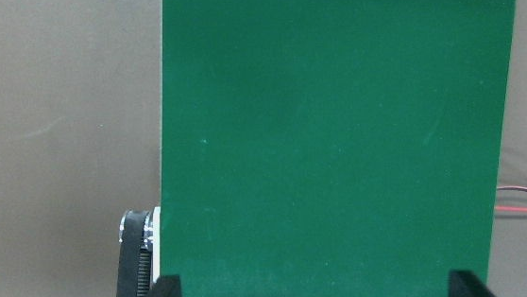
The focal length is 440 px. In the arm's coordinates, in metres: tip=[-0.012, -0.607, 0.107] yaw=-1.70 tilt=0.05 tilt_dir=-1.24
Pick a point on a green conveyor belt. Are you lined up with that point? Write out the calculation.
Green conveyor belt: at (337, 29)
Where the gripper would land: (302, 245)
Error right in the image ≈ 0.017 m
Error up in the image ≈ 0.094 m
Image right, in the arm's axes = (cos(yaw), sin(yaw)) = (cos(-1.70), sin(-1.70)) = (-0.129, -0.992)
Image up, in the arm's axes = (-sin(yaw), cos(yaw)) = (0.992, -0.129)
Move = error right * image right + error up * image up = 0.017 * (-0.129, -0.992) + 0.094 * (0.992, -0.129) = (0.091, -0.029) m
New position = tip + move = (-0.012, -0.607) + (0.091, -0.029) = (0.079, -0.636) m
Length of the move = sqrt(0.091^2 + (-0.029)^2) = 0.096 m
Lined up (within 0.02 m)? 0.096 >= 0.02, so no
